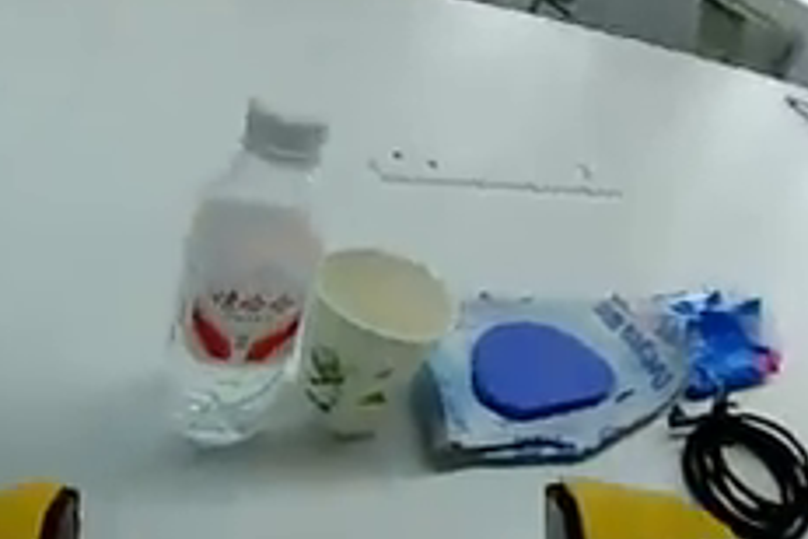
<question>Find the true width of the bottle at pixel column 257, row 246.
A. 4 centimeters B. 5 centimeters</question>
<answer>B</answer>
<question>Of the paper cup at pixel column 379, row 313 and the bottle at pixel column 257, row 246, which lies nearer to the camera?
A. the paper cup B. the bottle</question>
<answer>B</answer>
